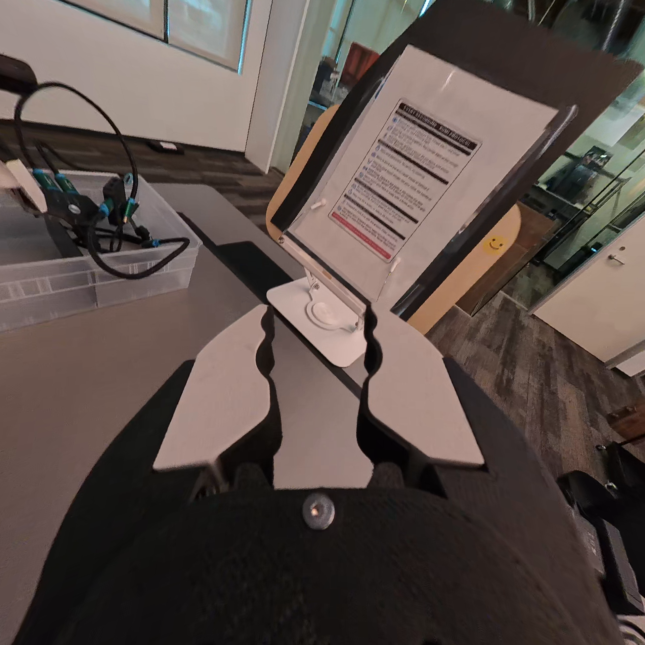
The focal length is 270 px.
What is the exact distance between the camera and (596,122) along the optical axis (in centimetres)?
448.0

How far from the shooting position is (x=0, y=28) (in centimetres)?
160.5

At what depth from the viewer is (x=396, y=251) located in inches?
15.18

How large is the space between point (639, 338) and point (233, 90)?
4.976m

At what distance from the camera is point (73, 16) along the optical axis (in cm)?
176.6

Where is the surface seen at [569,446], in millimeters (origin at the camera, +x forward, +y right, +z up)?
(1789, 1632, -819)

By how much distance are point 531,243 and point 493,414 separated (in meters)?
2.678

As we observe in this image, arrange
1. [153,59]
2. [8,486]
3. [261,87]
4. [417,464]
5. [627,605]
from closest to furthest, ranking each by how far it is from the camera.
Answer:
1. [417,464]
2. [8,486]
3. [627,605]
4. [153,59]
5. [261,87]

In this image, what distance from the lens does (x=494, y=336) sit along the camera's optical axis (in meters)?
2.508

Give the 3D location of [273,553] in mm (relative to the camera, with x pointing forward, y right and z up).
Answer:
(45, -8, -38)

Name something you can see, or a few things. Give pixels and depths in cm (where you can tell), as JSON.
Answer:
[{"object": "grey table", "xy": [104, 366], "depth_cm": 34.2}, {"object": "clear bin", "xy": [104, 275]}, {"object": "switch", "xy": [71, 206], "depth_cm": 36.9}, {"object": "stand", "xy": [326, 317], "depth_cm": 56.4}]

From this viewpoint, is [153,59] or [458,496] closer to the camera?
[458,496]

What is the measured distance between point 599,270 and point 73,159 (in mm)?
4811

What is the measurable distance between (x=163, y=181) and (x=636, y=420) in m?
4.088

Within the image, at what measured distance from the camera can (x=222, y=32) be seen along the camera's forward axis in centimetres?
244.1

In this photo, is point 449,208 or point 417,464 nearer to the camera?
point 417,464

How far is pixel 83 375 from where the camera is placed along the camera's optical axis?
32.5 cm

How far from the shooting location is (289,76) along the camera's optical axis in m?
2.647
